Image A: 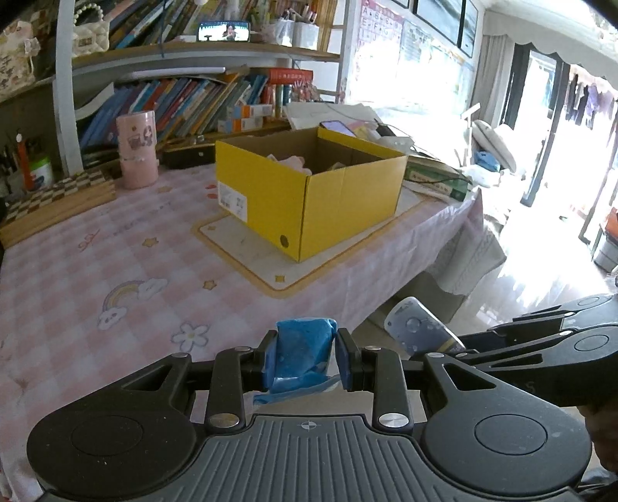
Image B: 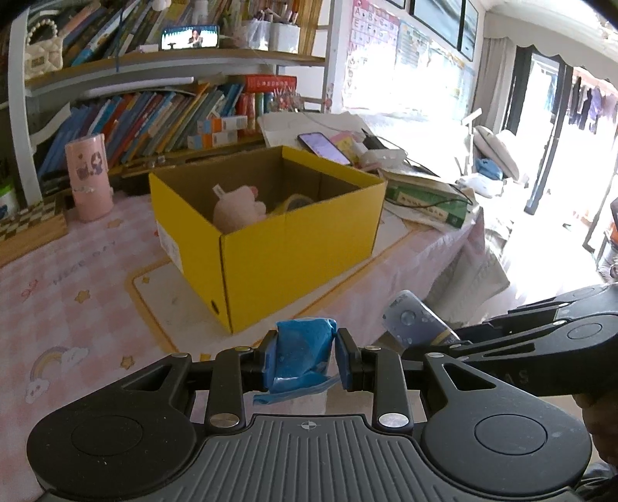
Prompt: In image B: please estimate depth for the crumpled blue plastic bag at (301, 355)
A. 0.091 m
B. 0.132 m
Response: B

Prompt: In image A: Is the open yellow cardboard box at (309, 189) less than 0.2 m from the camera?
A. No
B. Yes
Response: A

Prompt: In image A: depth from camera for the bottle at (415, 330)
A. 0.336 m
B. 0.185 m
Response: B

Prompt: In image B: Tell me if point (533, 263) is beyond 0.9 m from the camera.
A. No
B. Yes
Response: B

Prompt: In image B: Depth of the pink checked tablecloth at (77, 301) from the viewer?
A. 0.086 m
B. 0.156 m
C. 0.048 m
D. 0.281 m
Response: D

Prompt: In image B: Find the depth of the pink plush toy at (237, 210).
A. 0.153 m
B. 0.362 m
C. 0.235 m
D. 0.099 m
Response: B

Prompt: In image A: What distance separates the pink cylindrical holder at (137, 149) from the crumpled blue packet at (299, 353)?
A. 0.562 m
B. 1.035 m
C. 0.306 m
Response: A

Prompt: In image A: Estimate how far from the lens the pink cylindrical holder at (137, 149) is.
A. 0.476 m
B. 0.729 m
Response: A

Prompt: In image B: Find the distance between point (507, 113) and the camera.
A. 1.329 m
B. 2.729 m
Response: B

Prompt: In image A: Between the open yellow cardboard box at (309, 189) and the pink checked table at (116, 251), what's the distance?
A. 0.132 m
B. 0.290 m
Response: B

